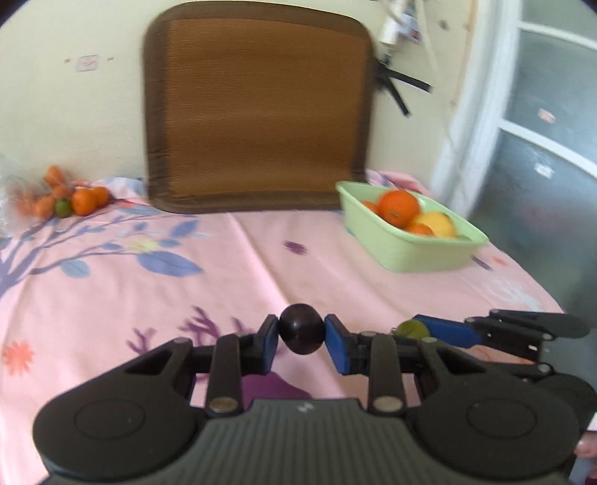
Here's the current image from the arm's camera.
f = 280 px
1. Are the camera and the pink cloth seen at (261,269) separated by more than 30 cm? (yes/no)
no
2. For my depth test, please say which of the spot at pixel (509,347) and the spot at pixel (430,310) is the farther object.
the spot at pixel (430,310)
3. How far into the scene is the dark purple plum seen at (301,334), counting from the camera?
13.6 cm
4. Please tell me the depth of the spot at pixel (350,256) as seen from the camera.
31.0 cm
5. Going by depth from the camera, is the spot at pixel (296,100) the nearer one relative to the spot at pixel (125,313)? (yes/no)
no
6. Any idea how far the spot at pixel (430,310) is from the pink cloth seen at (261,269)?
16.6 cm
